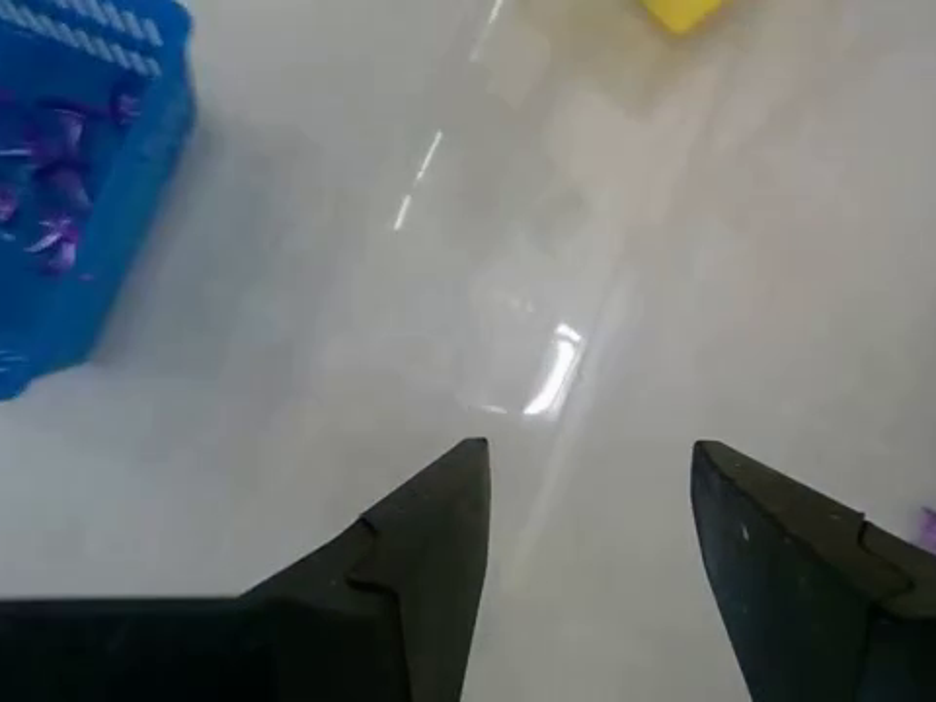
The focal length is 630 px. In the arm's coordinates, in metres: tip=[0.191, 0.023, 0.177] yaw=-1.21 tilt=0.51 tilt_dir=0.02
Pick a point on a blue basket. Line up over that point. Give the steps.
Blue basket: at (4, 322)
Spot straight below the gripper: (485, 451)
Gap right in the picture ≈ -0.197 m
Gap up in the picture ≈ 0.052 m
Picture right, in the arm's axes = (cos(yaw), sin(yaw)) = (cos(-1.21), sin(-1.21)) = (0.353, -0.936)
Picture up, in the arm's axes = (-sin(yaw), cos(yaw)) = (0.936, 0.353)
Move = gap right * picture right + gap up * picture up = -0.197 * (0.353, -0.936) + 0.052 * (0.936, 0.353) = (-0.021, 0.203) m
Goal = tip + move = (0.191, 0.023) + (-0.021, 0.203) = (0.170, 0.226) m
Distance to move = sqrt((-0.021)^2 + 0.203^2) = 0.204 m
Lined up before moving (within 0.02 m)? 0.204 >= 0.02, so no
